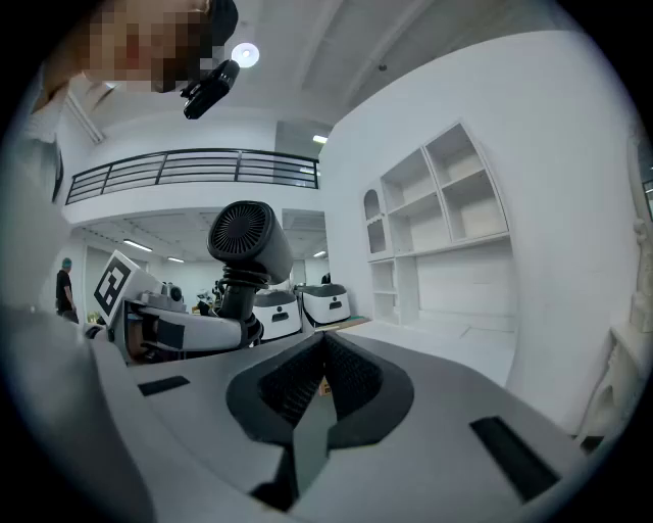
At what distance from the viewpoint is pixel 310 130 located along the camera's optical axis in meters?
3.196

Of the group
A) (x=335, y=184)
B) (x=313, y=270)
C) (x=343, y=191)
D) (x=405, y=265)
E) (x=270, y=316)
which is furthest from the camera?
(x=313, y=270)

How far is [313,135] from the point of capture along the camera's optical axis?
334.7 cm

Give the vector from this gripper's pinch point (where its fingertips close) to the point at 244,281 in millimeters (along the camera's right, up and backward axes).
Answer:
(-76, 29, -38)

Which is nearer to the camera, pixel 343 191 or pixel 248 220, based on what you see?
pixel 248 220

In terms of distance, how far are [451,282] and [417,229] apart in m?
0.466

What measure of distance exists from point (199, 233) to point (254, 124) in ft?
9.215

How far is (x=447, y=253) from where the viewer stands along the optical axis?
2.914ft

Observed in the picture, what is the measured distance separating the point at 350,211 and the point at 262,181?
5.746ft

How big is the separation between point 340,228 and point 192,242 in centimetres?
400.8

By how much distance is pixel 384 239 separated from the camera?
1118mm

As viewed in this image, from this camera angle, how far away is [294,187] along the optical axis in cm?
256.2

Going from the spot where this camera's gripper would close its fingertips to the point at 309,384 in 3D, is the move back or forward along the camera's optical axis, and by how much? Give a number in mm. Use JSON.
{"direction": "back", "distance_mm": 20}

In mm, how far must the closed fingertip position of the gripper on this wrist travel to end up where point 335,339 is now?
17

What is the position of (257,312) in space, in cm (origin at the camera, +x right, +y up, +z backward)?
(-60.2, -47.1, -124.4)

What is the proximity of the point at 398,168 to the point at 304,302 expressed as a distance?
163.3 centimetres

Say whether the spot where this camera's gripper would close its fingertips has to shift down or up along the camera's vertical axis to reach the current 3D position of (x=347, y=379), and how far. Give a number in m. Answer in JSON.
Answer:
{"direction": "down", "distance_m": 0.021}

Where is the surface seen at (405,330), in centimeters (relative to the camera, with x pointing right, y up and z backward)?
(52.8, -48.4, -91.3)

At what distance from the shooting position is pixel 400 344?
746 mm

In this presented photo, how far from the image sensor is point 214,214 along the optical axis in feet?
7.275

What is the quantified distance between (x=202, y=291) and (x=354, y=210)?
216.83 inches

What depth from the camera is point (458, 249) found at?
0.814m

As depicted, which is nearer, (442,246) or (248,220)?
(248,220)

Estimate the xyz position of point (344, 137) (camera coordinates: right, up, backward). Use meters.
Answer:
(0.262, 1.789, -1.941)

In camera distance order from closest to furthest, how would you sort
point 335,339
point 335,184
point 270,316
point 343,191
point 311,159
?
point 335,339 < point 270,316 < point 343,191 < point 335,184 < point 311,159

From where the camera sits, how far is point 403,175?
105.6cm

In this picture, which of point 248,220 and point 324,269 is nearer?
point 248,220
